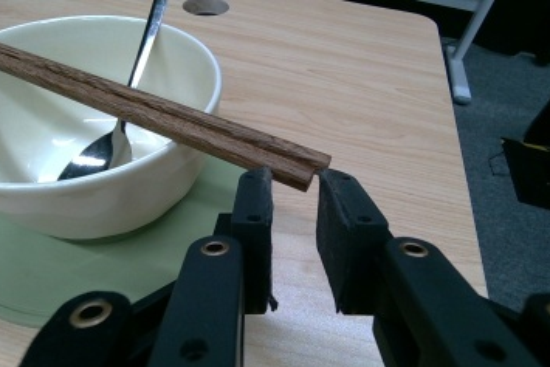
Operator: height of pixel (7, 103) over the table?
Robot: 0.044 m
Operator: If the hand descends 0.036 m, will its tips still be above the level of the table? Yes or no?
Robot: yes
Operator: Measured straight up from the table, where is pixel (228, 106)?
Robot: 0.000 m
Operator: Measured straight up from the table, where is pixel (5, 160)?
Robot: 0.028 m
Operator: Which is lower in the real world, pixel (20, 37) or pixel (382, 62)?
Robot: pixel (382, 62)
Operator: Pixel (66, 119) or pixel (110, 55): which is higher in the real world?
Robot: pixel (110, 55)
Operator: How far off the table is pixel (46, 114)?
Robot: 0.031 m
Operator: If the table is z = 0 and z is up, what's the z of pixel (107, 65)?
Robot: 0.047 m
